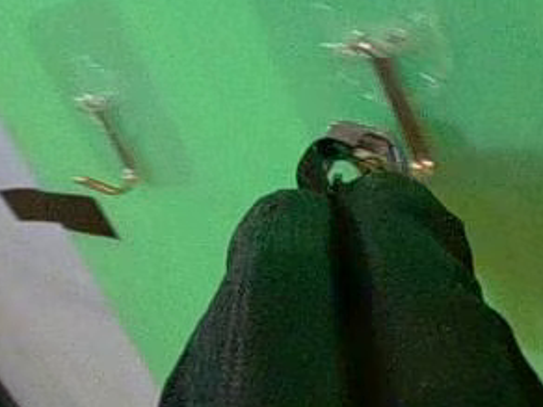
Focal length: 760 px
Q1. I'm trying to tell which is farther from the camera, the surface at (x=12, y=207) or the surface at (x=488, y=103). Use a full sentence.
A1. Between the surface at (x=488, y=103) and the surface at (x=12, y=207), the one that lies farther from the camera is the surface at (x=12, y=207).

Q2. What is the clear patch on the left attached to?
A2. It is on the green surface.

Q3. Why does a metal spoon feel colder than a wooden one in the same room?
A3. Metal conducts heat away from your hand faster than wood does.

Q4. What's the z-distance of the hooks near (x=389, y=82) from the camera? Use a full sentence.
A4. The estimated depth of the hooks near (x=389, y=82) from the camera is 4.6 inches.

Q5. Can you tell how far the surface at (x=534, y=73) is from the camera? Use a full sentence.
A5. Relative to the camera, the surface at (x=534, y=73) sits at a depth of 3.9 inches.

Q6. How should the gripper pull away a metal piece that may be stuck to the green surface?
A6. Grip it firmly and pull slowly and steadily, so that it doesn't bend or damage the surface.

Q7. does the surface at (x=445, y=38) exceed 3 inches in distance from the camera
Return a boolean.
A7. True

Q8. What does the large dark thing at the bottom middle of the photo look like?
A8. It looks like the two dark fingers of a gripper, closed together.

